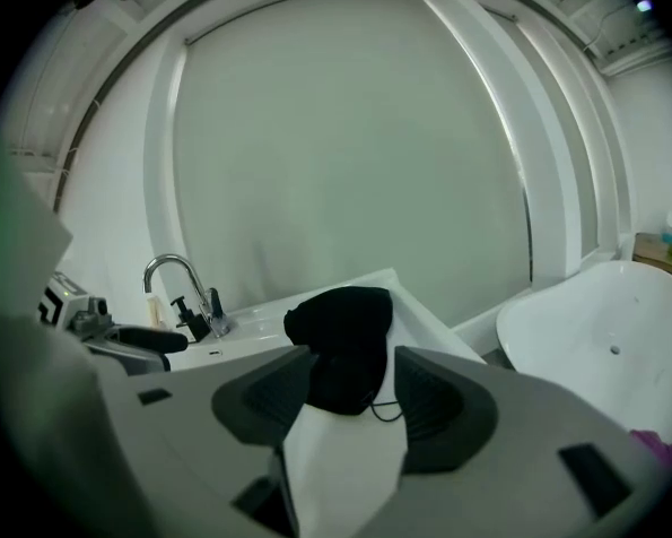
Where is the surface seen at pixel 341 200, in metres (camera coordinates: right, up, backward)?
(0.017, 0.225, -0.537)

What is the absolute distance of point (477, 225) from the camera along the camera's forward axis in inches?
20.90

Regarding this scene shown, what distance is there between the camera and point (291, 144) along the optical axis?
1.653 feet

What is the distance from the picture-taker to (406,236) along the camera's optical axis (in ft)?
1.811

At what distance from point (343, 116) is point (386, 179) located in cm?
27.7

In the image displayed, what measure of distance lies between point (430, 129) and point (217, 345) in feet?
3.250

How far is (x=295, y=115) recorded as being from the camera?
480 millimetres

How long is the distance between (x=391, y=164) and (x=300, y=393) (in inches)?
24.94

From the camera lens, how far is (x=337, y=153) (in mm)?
505

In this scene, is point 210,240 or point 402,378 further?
point 210,240

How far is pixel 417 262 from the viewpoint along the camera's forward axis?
567mm

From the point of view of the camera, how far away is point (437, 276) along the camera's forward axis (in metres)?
0.573

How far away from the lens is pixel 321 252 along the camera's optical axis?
572 mm

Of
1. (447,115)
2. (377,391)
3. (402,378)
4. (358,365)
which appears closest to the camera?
(402,378)

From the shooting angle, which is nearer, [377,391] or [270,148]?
[377,391]

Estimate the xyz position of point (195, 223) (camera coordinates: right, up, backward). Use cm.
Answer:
(-57.3, 18.0, -57.9)

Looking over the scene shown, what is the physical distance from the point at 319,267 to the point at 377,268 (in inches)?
7.96

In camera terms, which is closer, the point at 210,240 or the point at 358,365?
the point at 358,365

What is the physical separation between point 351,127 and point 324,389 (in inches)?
27.77

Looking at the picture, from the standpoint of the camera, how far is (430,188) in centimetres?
51.4

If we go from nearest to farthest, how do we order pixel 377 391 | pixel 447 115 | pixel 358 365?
pixel 377 391, pixel 358 365, pixel 447 115

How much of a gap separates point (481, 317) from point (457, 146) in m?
0.702

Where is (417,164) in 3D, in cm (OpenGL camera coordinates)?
(28.1, 36.6, -49.9)
